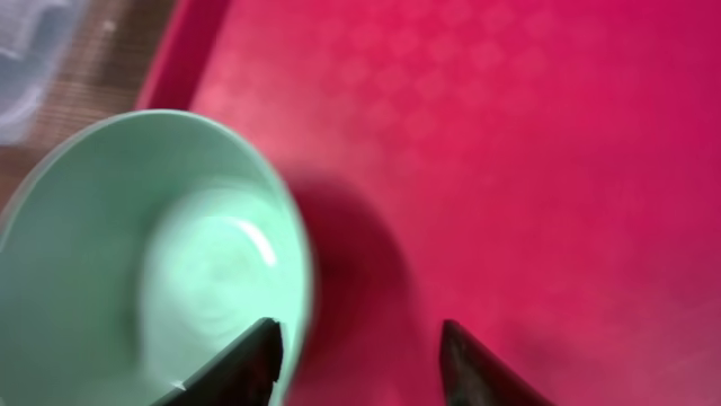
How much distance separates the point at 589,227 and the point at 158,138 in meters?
0.161

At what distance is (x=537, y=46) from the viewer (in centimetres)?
14.9

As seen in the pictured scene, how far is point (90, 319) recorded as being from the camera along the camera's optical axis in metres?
0.147

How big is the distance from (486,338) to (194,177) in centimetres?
13.0

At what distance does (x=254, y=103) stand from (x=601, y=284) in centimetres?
16.1

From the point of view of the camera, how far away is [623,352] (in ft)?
0.412

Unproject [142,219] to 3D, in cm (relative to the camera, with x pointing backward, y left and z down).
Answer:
(-15.4, 9.1, 0.7)

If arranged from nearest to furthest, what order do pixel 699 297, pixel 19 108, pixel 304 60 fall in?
1. pixel 699 297
2. pixel 304 60
3. pixel 19 108

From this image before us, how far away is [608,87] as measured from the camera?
0.141 m

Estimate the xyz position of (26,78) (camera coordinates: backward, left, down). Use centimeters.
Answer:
(-19.4, 17.7, -6.6)

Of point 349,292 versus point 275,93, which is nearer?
point 349,292

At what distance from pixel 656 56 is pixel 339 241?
0.467 ft

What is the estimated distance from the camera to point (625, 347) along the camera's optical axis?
0.126 metres

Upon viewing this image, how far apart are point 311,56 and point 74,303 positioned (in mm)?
143

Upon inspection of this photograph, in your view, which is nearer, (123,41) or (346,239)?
(346,239)

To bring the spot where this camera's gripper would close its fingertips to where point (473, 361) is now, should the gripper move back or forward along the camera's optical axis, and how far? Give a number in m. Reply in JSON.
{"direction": "back", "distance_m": 0.026}

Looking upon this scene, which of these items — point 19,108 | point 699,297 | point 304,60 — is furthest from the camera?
point 19,108

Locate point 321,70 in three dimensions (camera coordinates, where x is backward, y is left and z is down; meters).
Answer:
(-0.167, 0.016, -0.060)

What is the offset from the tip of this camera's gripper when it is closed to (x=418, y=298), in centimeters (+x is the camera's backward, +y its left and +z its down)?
(-4.7, -2.4, 0.3)

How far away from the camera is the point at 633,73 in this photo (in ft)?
0.458

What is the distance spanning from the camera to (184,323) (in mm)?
156

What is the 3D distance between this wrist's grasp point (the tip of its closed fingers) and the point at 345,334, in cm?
5.4

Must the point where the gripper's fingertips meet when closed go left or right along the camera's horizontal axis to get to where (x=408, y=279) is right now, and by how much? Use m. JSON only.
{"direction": "right", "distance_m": 0.020}

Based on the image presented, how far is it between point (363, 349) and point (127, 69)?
0.185 metres

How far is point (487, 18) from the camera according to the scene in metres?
0.155

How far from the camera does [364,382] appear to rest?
0.141 meters
